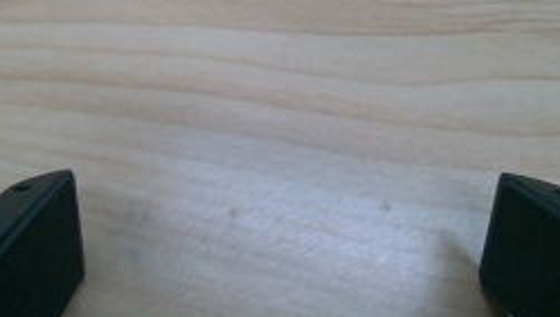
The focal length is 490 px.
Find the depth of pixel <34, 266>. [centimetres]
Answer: 7.0 cm.
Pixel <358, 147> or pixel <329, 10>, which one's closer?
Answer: Pixel <358, 147>.
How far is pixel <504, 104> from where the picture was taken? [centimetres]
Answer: 12.6 cm.
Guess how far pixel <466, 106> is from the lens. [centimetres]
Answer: 12.5 cm.
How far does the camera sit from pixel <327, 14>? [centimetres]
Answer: 13.7 cm.
